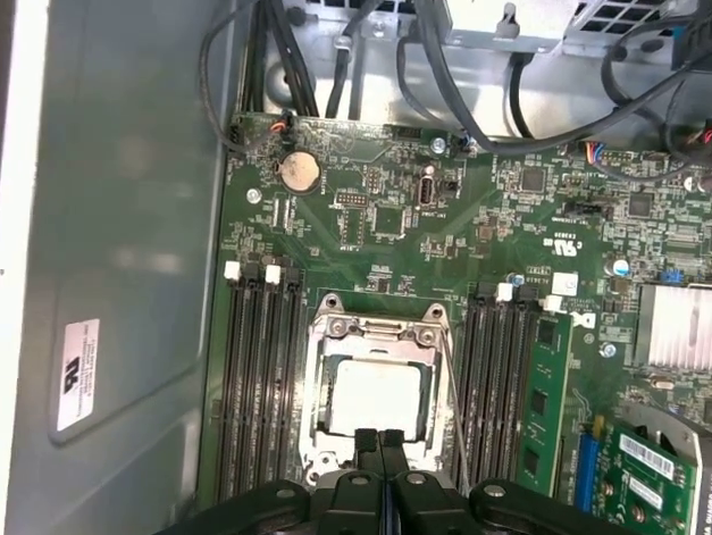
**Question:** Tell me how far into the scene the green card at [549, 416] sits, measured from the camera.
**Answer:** about 21.1 cm

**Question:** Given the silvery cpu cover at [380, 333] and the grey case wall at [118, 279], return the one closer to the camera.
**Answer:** the grey case wall

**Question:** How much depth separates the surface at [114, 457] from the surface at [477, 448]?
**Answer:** about 8.1 cm

